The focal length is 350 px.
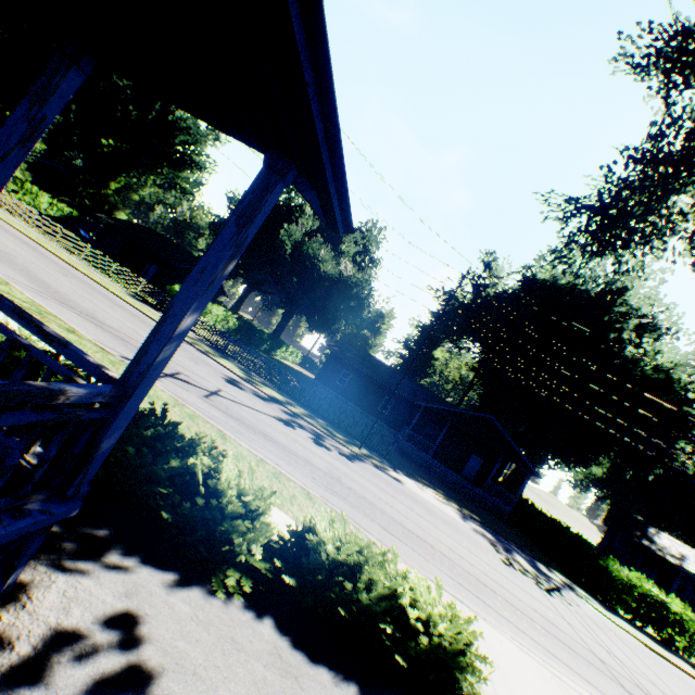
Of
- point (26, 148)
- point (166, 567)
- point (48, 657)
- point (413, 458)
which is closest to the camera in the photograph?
point (48, 657)

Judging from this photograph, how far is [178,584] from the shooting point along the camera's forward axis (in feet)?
13.5

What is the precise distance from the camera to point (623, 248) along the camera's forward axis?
44.9 feet

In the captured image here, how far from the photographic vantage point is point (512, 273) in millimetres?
56688

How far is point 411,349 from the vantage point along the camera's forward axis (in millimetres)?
63219

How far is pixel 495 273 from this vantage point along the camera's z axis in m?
57.0

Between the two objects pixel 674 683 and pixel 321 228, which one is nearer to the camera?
pixel 674 683

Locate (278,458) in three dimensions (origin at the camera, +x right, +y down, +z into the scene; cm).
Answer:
(-204, 329, 1027)

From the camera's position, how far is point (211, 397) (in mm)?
12000

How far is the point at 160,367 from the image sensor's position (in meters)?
3.02

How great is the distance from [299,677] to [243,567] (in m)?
1.39

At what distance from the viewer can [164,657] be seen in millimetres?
3258

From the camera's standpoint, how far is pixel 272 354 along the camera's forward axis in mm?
47688

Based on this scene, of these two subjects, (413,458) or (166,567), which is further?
(413,458)

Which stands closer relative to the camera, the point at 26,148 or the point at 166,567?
the point at 26,148

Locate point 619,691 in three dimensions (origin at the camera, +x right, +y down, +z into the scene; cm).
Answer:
(695, 879, 888)

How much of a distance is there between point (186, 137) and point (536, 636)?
6804cm

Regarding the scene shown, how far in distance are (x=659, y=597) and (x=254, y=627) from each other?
25.4 meters

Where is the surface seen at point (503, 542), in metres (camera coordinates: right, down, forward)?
(8.28, 10.35, 18.45)

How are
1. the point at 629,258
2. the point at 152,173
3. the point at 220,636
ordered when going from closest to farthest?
the point at 220,636
the point at 629,258
the point at 152,173

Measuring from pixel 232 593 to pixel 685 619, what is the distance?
86.5 feet

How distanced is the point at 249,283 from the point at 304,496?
62330mm

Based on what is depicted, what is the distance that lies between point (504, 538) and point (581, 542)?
20.8ft
